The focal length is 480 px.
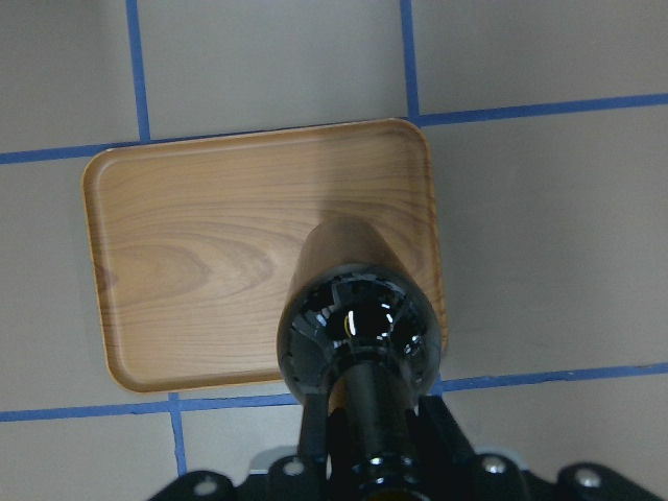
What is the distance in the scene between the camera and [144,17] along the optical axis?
0.433m

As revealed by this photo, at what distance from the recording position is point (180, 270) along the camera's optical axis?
44.5 centimetres

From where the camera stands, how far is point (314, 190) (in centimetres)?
43.7

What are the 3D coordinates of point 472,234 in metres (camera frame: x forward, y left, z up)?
(0.439, -0.122, 0.014)

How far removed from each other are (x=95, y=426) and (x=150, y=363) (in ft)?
0.275

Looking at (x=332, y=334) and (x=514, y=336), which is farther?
(x=514, y=336)

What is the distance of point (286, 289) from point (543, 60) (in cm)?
30.8

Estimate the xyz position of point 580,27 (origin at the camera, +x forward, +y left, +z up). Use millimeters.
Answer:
(426, -214, 197)

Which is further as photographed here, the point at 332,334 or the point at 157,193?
the point at 157,193

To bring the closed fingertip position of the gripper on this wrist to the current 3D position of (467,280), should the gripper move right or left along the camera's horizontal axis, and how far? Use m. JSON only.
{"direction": "right", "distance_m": 0.106}

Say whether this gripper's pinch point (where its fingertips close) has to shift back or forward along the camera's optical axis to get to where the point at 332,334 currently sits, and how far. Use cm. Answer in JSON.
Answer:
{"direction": "forward", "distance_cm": 2.9}

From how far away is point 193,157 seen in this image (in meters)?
0.437

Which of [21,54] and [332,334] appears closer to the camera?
[332,334]

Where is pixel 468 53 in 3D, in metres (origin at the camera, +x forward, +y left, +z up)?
(0.429, -0.115, 0.174)

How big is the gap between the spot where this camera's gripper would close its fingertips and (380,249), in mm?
110

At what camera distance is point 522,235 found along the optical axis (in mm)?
439

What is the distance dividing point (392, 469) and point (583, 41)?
0.441 meters

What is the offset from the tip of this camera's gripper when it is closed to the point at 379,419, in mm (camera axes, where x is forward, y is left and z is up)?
(-25, 0, 11)

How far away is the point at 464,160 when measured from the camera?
0.435 meters

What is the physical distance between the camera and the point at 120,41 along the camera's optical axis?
0.435m

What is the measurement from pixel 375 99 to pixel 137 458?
0.404m

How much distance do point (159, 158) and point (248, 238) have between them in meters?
0.109

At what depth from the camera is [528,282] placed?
441mm

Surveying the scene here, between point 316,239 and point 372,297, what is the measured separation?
13.5 centimetres

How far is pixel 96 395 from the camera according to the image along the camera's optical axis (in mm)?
457
